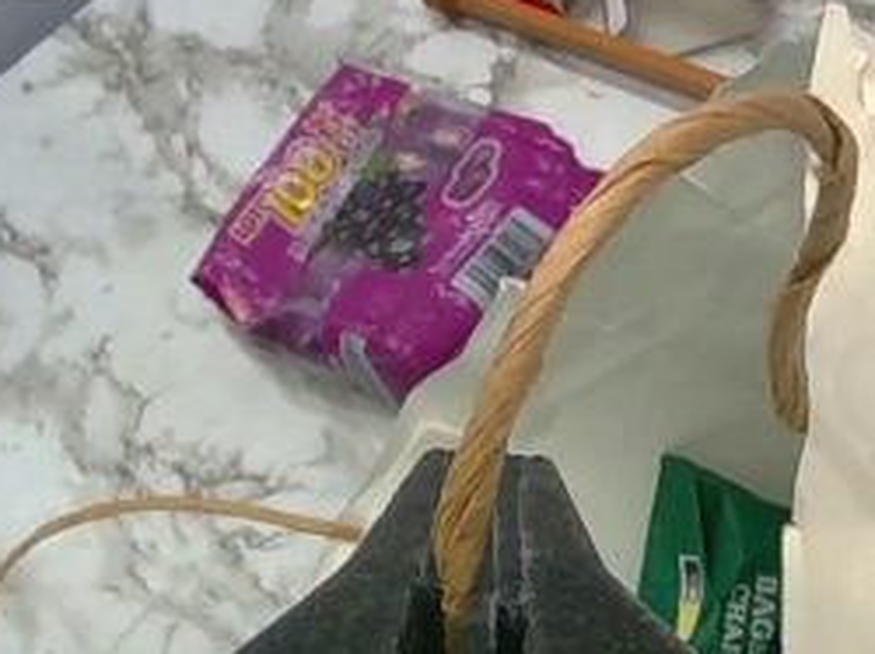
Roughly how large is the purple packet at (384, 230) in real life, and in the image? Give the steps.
Real span ≈ 13.7 cm
Edge pixels: (294, 350), (478, 108)
Apparent span = √((478 - 294)² + (350 - 108)²) = 304 px
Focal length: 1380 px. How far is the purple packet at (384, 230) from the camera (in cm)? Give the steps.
Distance = focal length × real span / apparent span = 1380 × 13.7 / 304 = 62.2 cm
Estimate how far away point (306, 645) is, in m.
0.090
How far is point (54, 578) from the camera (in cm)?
61.0
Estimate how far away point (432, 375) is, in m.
0.556
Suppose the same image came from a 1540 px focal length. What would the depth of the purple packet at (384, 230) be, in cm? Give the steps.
Distance = focal length × real span / apparent span = 1540 × 13.7 / 304 = 69.4 cm
